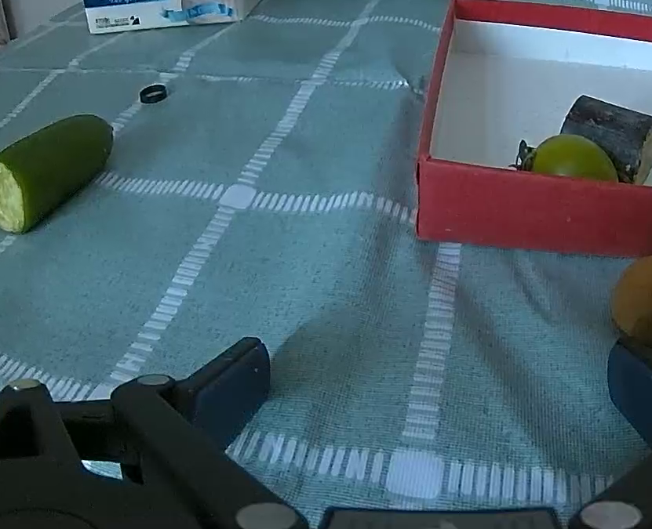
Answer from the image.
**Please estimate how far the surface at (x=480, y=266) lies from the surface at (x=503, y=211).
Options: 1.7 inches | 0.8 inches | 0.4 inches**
0.8 inches

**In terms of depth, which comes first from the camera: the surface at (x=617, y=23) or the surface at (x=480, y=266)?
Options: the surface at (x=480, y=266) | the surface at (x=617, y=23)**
the surface at (x=480, y=266)

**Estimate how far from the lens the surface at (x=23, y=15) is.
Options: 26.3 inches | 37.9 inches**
37.9 inches

